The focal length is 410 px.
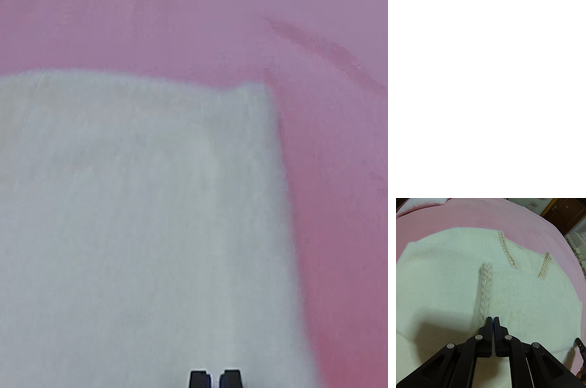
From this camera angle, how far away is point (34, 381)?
0.362ft

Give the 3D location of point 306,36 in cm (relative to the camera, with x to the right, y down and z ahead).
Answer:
(7.1, -10.6, 24.7)

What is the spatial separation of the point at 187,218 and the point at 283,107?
8.3 centimetres

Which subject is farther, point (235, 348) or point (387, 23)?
point (387, 23)

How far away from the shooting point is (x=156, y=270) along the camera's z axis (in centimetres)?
13.3

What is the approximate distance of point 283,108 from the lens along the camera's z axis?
193mm

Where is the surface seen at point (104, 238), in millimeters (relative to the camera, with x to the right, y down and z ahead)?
(-32, 15, 143)

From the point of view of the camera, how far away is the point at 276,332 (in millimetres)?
115

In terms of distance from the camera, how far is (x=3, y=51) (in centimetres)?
28.7

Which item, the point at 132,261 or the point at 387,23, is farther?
the point at 387,23

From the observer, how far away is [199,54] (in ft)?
0.774

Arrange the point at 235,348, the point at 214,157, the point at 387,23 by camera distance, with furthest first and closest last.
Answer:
the point at 387,23 → the point at 214,157 → the point at 235,348

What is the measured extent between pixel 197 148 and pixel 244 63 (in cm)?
8.3

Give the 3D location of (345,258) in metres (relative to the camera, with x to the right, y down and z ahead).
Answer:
(0.054, 0.022, 0.137)

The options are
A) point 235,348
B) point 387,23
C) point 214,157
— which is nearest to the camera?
point 235,348

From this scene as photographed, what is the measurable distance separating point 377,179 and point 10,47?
0.921ft

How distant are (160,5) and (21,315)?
0.261 meters

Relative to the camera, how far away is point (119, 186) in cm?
15.8

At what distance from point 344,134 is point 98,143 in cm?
11.1

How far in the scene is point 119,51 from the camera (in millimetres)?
251

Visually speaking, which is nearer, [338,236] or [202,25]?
[338,236]

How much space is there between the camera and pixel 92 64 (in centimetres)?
24.3

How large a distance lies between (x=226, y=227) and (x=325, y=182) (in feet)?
0.162
